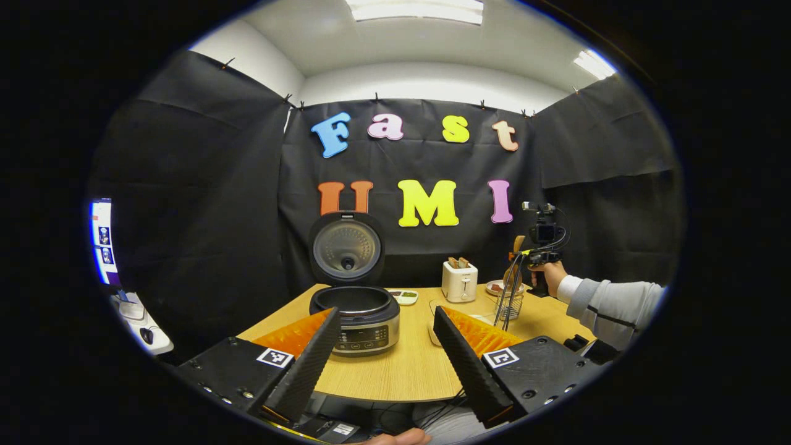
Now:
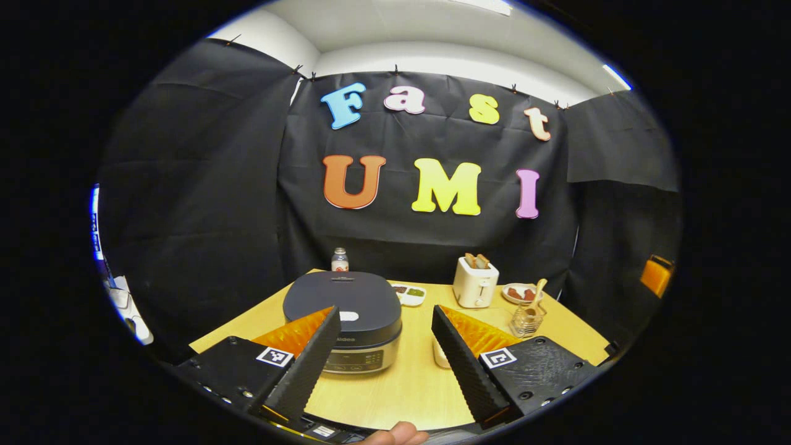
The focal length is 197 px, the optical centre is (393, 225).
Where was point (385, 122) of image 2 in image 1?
[370, 149]
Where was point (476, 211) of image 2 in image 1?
[455, 221]
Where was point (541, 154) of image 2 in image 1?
[510, 163]
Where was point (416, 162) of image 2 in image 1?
[399, 183]
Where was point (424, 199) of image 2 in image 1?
[409, 216]
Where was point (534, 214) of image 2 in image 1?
[508, 218]
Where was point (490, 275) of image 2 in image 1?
[470, 272]
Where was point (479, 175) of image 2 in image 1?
[454, 190]
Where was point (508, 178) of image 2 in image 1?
[481, 190]
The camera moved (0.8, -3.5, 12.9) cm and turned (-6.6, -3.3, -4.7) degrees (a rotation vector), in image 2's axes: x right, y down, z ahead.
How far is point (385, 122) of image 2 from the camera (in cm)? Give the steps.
In image 1: (370, 149)
Lens distortion: too large to triangulate
Depth ≈ 85.2 cm
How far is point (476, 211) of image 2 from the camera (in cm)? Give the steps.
In image 1: (455, 221)
Lens distortion: small
Without the rotation = (455, 221) rotated by (6.6, 3.3, 4.7) degrees = (469, 204)
Parallax in x = 469 - 476 = -7 px, too small to triangulate
Depth ≈ 85.9 cm
